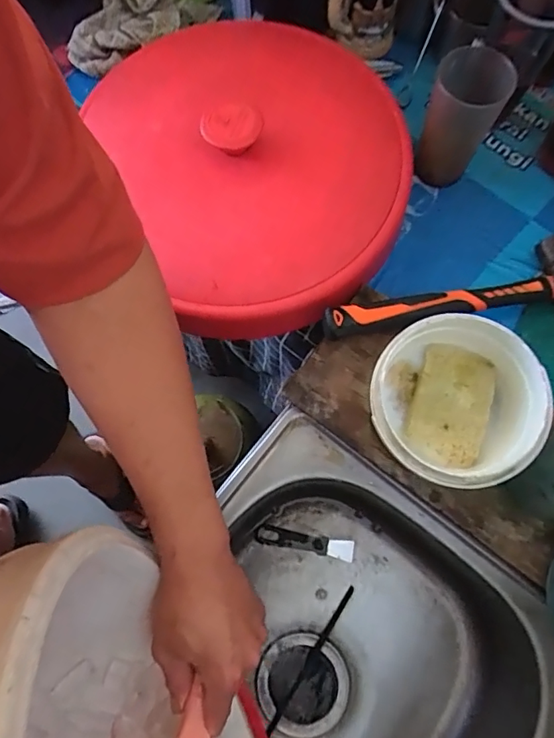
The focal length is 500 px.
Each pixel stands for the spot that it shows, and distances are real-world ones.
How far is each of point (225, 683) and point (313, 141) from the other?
20.88 inches

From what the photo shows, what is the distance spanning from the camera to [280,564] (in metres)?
0.630

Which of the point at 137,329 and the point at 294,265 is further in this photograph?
the point at 294,265

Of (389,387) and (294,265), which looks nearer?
(389,387)

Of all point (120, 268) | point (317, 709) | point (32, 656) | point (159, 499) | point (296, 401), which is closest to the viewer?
point (32, 656)

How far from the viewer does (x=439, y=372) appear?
44.0 centimetres

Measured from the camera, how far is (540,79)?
0.576 m

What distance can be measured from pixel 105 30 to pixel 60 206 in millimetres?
536

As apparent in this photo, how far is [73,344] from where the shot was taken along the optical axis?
33.6cm

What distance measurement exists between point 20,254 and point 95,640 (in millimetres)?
317

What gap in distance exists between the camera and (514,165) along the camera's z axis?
60.9 cm

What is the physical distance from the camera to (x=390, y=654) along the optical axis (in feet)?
1.956

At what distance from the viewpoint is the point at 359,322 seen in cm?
50.1

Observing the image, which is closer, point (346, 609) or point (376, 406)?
point (376, 406)

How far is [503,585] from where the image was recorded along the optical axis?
0.484m

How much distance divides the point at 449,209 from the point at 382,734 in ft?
2.011

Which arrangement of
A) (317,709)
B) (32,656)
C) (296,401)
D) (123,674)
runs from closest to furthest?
(32,656), (123,674), (296,401), (317,709)

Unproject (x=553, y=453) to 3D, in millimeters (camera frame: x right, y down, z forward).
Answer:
(208, 64, 378)

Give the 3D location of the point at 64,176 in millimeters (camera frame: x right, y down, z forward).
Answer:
(-114, -103, 268)

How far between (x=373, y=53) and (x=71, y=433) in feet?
2.822

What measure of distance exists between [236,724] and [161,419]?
300 mm

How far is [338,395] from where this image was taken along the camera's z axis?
0.517m

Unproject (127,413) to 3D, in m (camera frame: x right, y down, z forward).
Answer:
(-0.103, 0.031, 0.347)
